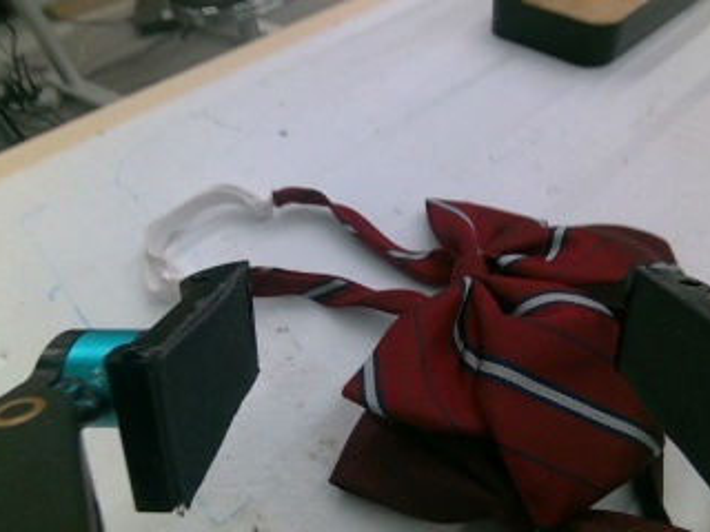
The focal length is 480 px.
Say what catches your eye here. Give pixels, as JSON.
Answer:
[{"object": "bow tie", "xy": [495, 275]}]

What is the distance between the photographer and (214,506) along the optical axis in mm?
166

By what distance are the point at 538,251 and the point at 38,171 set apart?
294 mm

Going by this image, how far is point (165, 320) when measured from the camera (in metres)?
0.079

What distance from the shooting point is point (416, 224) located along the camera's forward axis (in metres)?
0.238

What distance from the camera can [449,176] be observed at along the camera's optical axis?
0.848ft

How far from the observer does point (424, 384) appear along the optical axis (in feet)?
0.480

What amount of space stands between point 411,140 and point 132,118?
0.190m

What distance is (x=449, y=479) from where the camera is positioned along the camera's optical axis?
143 mm

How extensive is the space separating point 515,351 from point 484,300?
23 millimetres

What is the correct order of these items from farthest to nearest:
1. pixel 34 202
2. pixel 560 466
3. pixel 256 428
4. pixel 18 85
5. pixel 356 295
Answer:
pixel 18 85
pixel 34 202
pixel 356 295
pixel 256 428
pixel 560 466

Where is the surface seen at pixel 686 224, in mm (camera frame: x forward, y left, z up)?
(217, -157, 20)

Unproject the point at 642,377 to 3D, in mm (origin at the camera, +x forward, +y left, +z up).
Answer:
(89, -55, -22)

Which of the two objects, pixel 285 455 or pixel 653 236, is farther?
pixel 653 236

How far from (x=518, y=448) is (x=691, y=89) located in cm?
27.7

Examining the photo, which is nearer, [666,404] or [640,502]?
[666,404]

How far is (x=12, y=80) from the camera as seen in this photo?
5.441 feet

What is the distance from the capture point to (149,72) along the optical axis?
1698mm
